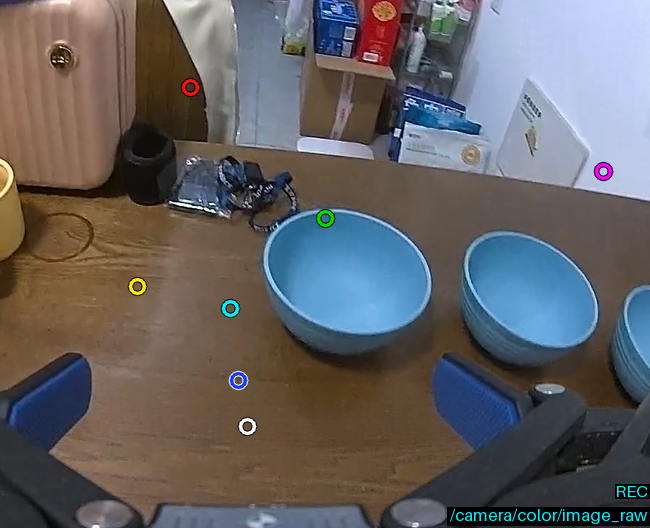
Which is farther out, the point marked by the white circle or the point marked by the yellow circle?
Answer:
The point marked by the yellow circle.
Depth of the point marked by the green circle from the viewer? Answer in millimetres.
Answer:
517 millimetres.
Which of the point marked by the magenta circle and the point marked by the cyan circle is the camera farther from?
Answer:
The point marked by the magenta circle.
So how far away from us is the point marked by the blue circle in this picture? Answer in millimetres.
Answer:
450 millimetres.
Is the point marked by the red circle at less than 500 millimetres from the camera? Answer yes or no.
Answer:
No.
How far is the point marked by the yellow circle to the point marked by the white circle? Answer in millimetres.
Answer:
180 millimetres.
